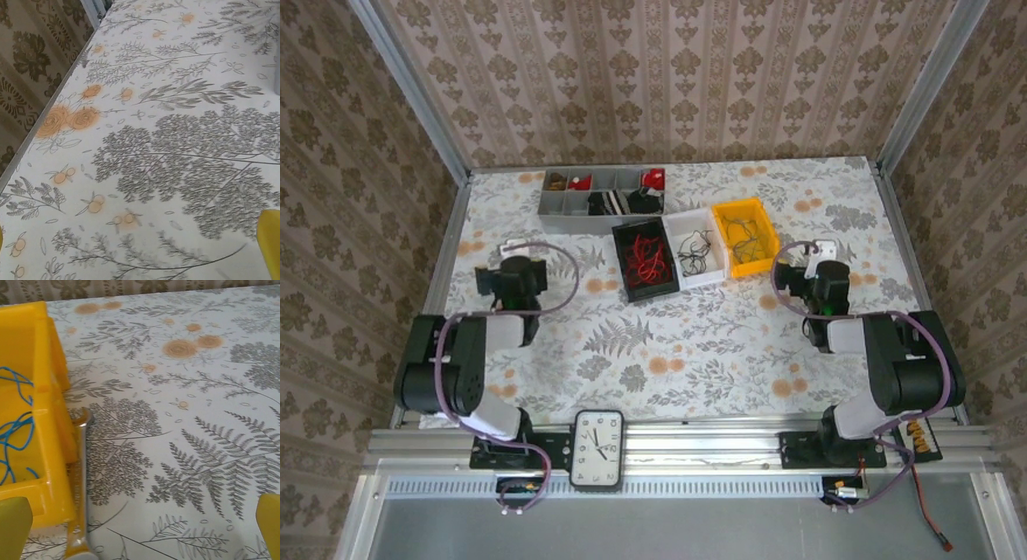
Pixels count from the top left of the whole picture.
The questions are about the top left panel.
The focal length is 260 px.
- Is the wall rail seen at 87,0 leftwards compared to the claw?
- yep
- For the tool to point directly at the wall rail seen at 87,0, does it move up or down in the camera picture?
- Go up.
- How far should the end effector advance along its axis to be level with the wall rail seen at 87,0?
- Estimated 430 millimetres.
